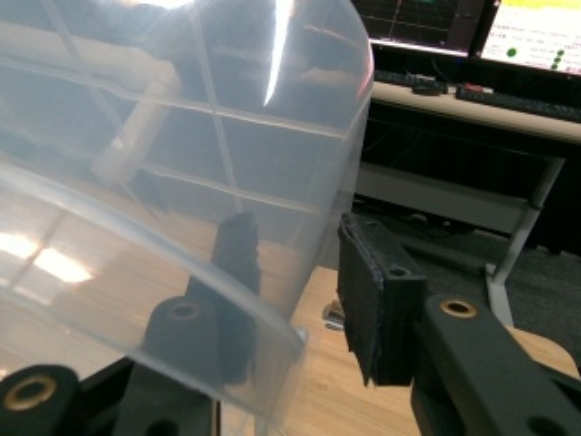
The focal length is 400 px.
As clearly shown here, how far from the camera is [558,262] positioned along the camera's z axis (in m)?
1.985

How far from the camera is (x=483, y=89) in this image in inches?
56.40

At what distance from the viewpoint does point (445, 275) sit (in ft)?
5.675

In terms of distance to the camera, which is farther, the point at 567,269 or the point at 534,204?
the point at 567,269

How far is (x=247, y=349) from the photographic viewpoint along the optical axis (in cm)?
6.3

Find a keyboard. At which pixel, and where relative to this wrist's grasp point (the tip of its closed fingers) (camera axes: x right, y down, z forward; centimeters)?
[536,104], offset (78.1, -36.9, 118.9)

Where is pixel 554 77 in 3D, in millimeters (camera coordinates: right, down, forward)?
(906, -485, 1407)

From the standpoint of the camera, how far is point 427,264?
1.785m

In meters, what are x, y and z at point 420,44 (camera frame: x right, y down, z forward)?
(0.490, -0.659, 1.524)

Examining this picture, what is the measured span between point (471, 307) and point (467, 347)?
0.039 ft

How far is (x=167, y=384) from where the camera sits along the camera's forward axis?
54mm

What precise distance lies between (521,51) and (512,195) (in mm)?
590

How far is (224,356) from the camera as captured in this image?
5.9 cm

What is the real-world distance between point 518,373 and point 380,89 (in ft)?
4.101

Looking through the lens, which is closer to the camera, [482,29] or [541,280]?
[482,29]

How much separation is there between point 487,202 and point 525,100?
0.419 meters

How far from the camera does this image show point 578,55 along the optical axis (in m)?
1.339

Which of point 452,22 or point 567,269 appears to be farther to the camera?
point 567,269
